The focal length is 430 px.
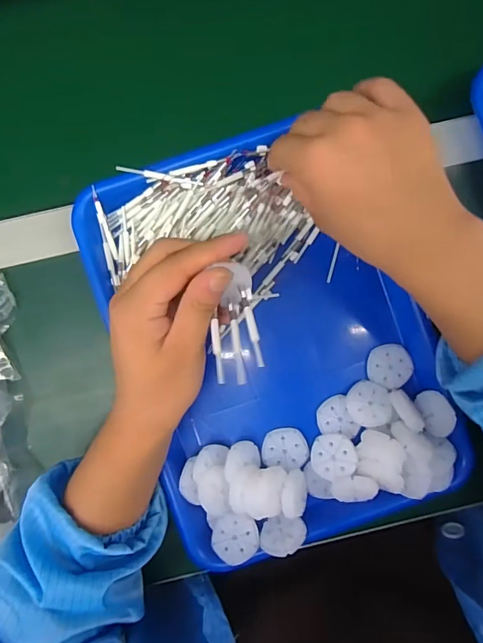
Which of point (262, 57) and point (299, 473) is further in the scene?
point (262, 57)

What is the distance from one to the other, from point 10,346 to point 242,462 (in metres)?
0.223

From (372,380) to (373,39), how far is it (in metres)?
0.611

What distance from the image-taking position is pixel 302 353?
14.85 inches

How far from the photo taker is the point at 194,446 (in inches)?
14.50

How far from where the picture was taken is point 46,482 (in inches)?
12.18

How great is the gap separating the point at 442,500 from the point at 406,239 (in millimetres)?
220

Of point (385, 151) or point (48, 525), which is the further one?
point (48, 525)

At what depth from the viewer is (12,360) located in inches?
14.78

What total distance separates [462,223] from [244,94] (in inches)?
25.91

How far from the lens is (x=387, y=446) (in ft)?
1.073

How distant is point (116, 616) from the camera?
31.7 centimetres

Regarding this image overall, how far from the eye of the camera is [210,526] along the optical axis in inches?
14.06

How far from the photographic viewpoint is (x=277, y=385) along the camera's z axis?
37.8 cm

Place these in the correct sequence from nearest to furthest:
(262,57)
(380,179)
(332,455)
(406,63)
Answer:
1. (380,179)
2. (332,455)
3. (406,63)
4. (262,57)

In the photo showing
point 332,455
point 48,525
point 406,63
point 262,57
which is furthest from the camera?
point 262,57

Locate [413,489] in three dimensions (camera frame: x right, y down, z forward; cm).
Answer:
(13.8, 13.6, 33.5)

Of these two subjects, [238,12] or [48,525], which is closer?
[48,525]

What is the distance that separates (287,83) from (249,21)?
0.370ft

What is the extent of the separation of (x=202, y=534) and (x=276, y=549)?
0.208 feet

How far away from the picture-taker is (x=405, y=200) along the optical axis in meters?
0.252

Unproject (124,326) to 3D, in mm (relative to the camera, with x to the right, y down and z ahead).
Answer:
(-73, 4, 270)

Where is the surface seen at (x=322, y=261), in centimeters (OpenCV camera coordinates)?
(7.1, -5.2, 36.8)
